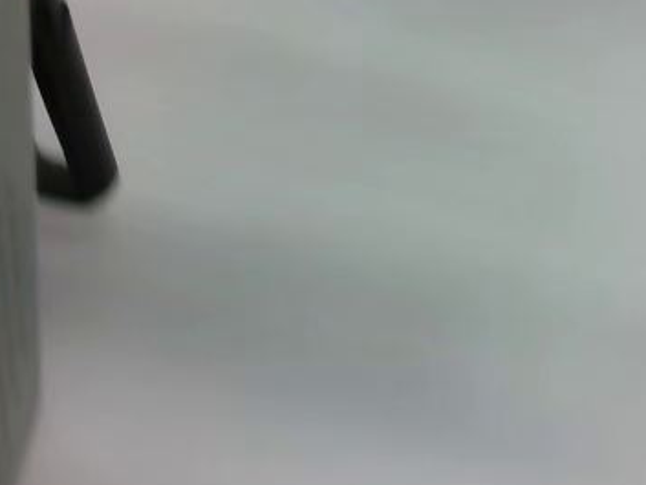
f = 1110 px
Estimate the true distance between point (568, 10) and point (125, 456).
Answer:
37.2 cm
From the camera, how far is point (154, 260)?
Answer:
42.9 cm
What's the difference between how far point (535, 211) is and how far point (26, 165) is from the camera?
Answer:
18.8 cm
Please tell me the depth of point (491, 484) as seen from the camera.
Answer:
36.9 cm
